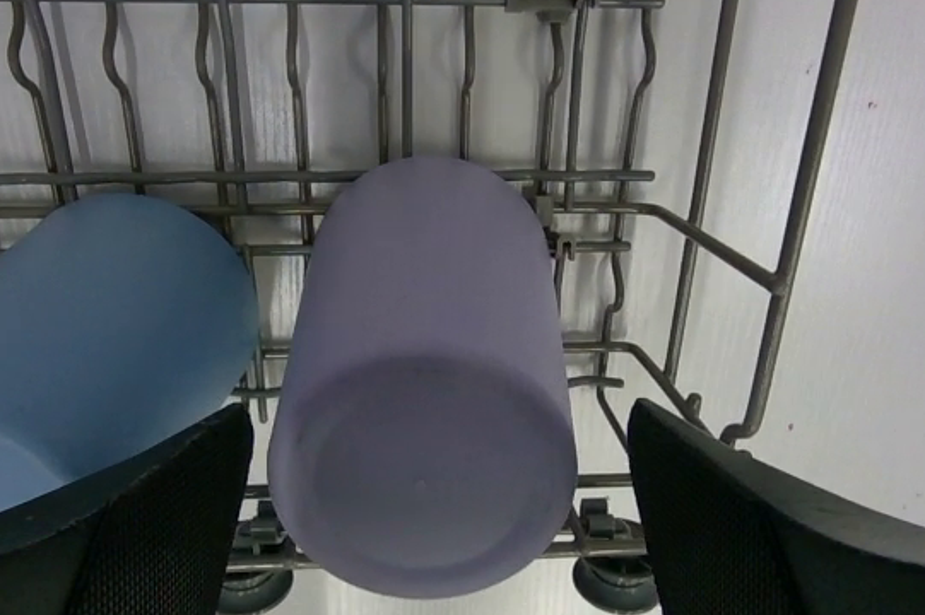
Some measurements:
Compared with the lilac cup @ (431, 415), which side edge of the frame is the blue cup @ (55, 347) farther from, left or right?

right

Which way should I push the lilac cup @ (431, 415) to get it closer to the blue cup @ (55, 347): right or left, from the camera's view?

left

